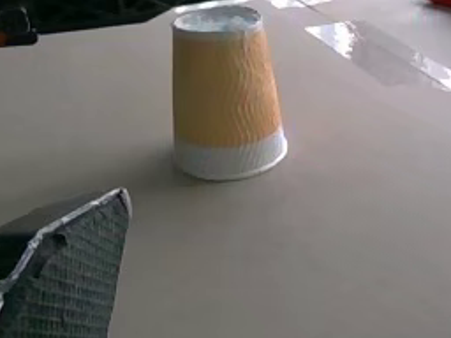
Q: From this photo, how wide is the lone cup? [inches] No need to be exact.
A: 2 inches
Q: Estimate the actual length of the lone cup. [inches] No need to be exact.
A: 4 inches
Q: Need depth of the lone cup from the camera. [inches] No need to be exact.
A: 15 inches
